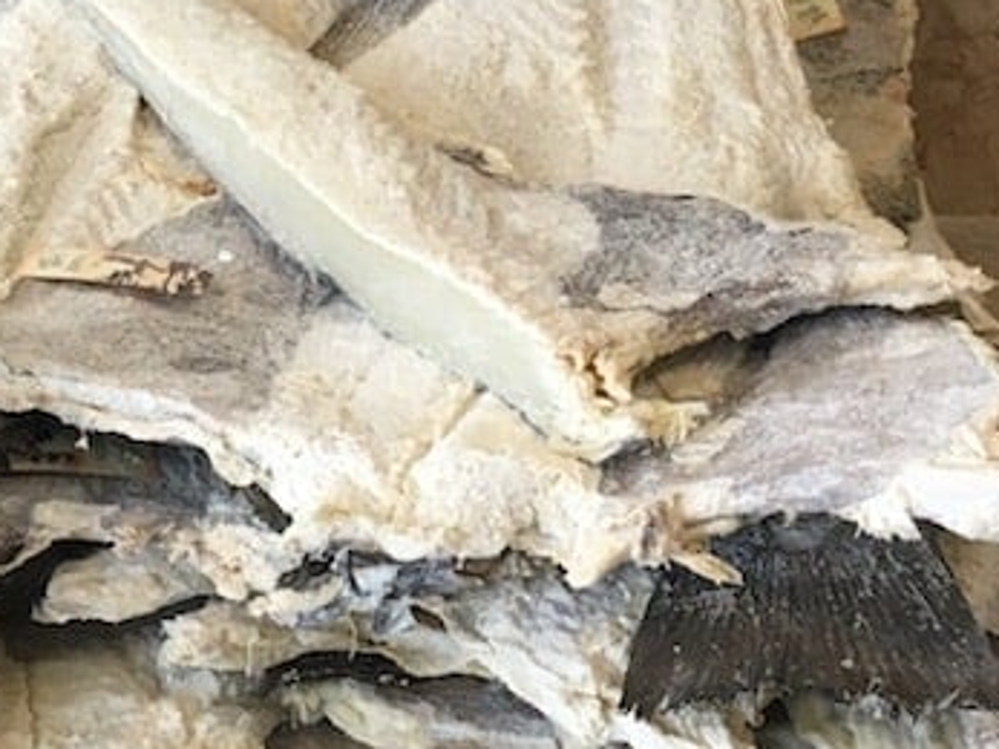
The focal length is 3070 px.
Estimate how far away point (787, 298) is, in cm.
126.7
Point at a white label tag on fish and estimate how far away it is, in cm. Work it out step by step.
Location: (128, 275)
Edge pixels: (21, 272), (211, 280)
Apparent span = √((211 - 21)² + (280 - 272)²) = 190 px
Physical span ≈ 8.1 cm
Distance from the camera = focal length · physical span / apparent span = 3070 · 8.1 / 190 = 130.9 cm
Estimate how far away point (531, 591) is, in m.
1.264
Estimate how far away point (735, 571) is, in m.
1.191
